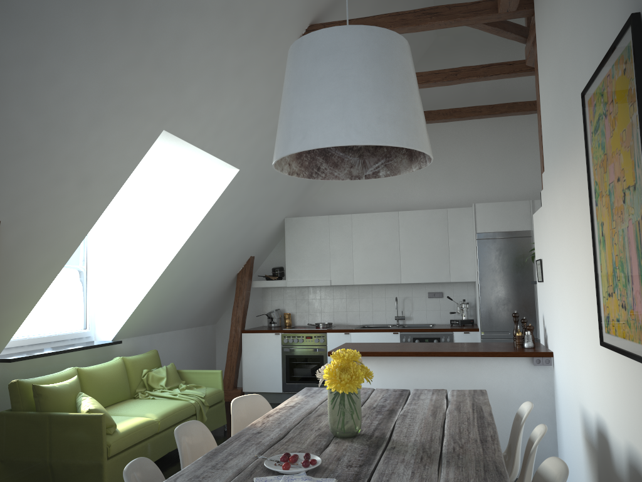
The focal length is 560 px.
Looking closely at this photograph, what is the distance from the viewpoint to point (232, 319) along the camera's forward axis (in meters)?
7.26

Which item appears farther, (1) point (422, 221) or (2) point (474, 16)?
(1) point (422, 221)

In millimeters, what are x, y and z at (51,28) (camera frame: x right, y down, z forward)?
(-1330, -1046, 2741)

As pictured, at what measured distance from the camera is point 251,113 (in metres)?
4.85

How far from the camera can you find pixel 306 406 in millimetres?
3019

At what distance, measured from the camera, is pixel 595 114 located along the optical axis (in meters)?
2.41

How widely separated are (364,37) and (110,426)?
3228 mm

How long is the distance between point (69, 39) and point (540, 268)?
363cm

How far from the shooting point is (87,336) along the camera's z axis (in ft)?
18.1

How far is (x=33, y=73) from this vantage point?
283cm

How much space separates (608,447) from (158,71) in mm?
3281

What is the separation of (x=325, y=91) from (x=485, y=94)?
5.73m

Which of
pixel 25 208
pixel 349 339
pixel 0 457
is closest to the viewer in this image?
pixel 25 208

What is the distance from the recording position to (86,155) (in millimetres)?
3540

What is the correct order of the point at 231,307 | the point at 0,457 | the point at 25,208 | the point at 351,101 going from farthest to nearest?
the point at 231,307 → the point at 0,457 → the point at 25,208 → the point at 351,101

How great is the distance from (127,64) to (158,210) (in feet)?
7.98

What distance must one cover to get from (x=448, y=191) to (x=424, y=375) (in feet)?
11.8

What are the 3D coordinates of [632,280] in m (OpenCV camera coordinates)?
(1.13, 0.14, 2.02)

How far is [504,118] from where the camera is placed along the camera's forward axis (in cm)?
723

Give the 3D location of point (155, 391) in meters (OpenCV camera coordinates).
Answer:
(-1.58, 1.44, 5.31)

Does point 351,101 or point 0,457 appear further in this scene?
point 0,457

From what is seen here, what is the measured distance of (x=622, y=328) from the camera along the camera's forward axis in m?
2.17

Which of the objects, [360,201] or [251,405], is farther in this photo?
[360,201]
